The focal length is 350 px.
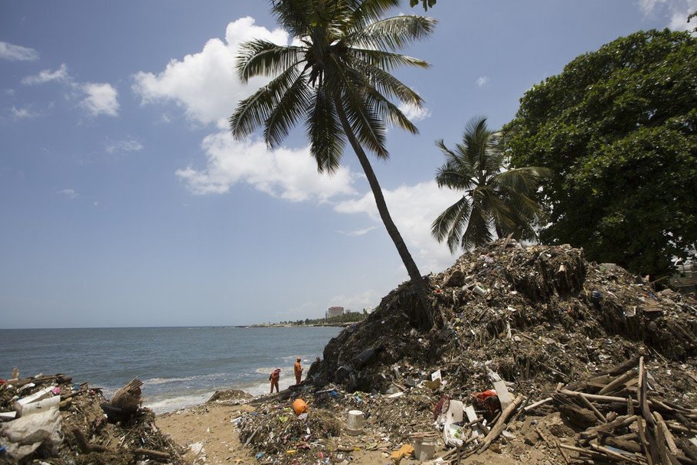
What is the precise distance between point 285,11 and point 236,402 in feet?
38.7

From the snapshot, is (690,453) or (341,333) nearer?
(690,453)

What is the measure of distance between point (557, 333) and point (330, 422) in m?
5.27

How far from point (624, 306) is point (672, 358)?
1242 mm

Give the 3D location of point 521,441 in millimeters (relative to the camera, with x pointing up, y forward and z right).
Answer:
(-3167, 5337, 2633)

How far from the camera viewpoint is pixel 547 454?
16.3 ft

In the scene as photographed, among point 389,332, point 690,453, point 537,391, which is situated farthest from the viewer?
point 389,332

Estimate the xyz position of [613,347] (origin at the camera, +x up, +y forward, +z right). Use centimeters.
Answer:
(-242, 741, 559)

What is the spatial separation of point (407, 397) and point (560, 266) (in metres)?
4.97

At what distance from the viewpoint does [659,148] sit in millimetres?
11527

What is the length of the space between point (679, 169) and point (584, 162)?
277 cm

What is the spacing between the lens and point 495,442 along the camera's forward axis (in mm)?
5382

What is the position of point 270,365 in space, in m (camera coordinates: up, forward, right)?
(-10.86, 28.85, -6.33)

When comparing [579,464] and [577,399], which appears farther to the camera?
[577,399]

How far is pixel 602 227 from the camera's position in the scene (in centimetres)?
1261

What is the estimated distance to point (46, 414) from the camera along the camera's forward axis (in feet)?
15.0

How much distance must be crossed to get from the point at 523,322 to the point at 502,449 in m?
3.60

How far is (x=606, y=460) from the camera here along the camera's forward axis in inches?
177

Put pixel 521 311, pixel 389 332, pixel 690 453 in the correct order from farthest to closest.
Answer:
pixel 389 332
pixel 521 311
pixel 690 453

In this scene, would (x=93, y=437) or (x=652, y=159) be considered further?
(x=652, y=159)

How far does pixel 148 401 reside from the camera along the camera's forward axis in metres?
16.2

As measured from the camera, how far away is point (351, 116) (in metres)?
10.5

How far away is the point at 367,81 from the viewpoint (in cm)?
1033
